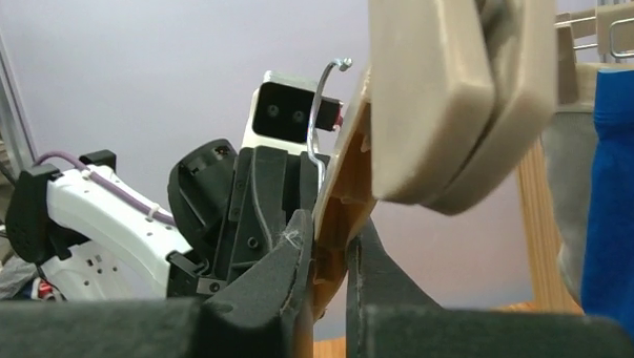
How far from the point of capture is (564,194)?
1.022ft

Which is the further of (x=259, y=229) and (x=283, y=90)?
(x=283, y=90)

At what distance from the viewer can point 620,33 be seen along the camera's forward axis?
0.764 ft

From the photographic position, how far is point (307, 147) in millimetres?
312

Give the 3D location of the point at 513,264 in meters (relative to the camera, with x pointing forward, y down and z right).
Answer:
(0.838, 0.163, 0.376)

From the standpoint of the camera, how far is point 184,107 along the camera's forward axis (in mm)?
780

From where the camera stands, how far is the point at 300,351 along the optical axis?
0.230ft

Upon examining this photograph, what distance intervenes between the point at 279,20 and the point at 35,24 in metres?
0.391

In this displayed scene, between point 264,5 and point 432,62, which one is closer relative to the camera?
point 432,62

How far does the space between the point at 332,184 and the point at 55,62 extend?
81.0 centimetres

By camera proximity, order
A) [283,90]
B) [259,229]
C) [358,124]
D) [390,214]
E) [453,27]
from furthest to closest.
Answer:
[390,214], [283,90], [259,229], [358,124], [453,27]

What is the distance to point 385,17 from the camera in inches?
2.92

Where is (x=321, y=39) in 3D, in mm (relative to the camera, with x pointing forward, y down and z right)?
(749, -234, 9)

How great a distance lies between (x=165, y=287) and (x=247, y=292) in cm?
33.9

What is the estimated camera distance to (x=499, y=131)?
0.190ft

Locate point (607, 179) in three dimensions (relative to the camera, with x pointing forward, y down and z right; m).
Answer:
(0.247, 0.000, 0.169)

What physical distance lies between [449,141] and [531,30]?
0.73 inches

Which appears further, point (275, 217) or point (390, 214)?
point (390, 214)

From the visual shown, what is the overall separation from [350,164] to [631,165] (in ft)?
0.703

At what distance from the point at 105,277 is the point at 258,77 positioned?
39.1 centimetres

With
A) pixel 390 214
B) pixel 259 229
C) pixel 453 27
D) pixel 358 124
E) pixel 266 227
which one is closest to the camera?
pixel 453 27

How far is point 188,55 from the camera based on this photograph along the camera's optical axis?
75.9cm

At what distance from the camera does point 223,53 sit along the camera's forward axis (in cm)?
75.8
